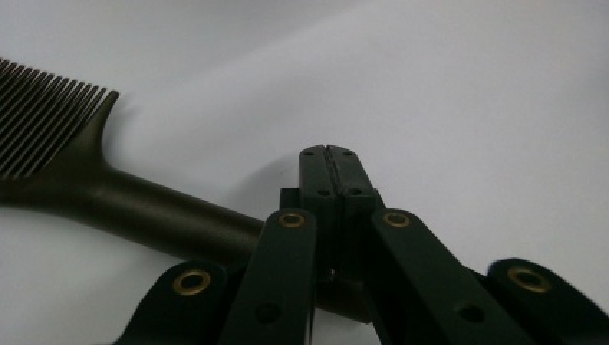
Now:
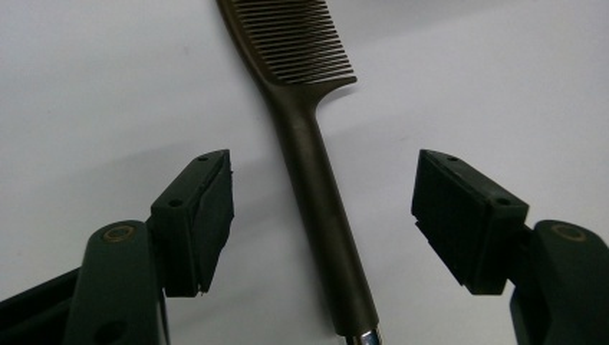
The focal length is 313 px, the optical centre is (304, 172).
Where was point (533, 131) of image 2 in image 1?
[452, 124]
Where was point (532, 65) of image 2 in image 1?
[424, 53]
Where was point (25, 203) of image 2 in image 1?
out of view
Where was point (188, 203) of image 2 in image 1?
on the gripper
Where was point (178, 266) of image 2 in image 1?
on the gripper
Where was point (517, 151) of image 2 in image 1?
[440, 152]
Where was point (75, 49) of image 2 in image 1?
out of view
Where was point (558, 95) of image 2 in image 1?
[466, 78]
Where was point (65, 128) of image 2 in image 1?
out of view
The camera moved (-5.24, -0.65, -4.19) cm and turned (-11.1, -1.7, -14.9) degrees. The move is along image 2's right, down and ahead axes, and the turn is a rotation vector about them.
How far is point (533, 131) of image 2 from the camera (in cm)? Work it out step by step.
Match in image 1: (452, 124)
Lens distortion: small
Without the rotation = (452, 124) rotated by (11.1, 1.7, 14.9) degrees = (485, 103)
Disparity in x = 485 - 533 = -48 px
Pixels from centre = 485 - 304 = 181 px
Depth = (focal length * move right - pixels from centre * move ahead) / disparity = (313 * (-5.24) - 181 * (-4.19)) / (-48) = (-1640.12 - (-758.39)) / (-48) = -881.73 / (-48) = 18.4 cm
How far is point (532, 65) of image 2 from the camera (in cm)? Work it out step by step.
Match in image 1: (424, 53)
Lens distortion: small
Without the rotation = (424, 53) rotated by (11.1, 1.7, 14.9) degrees = (484, 17)
Disparity in x = 484 - 532 = -48 px
Pixels from centre = 484 - 304 = 180 px
Depth = (focal length * move right - pixels from centre * move ahead) / disparity = (313 * (-5.24) - 180 * (-4.19)) / (-48) = (-1640.12 - (-754.2)) / (-48) = -885.92 / (-48) = 18.5 cm
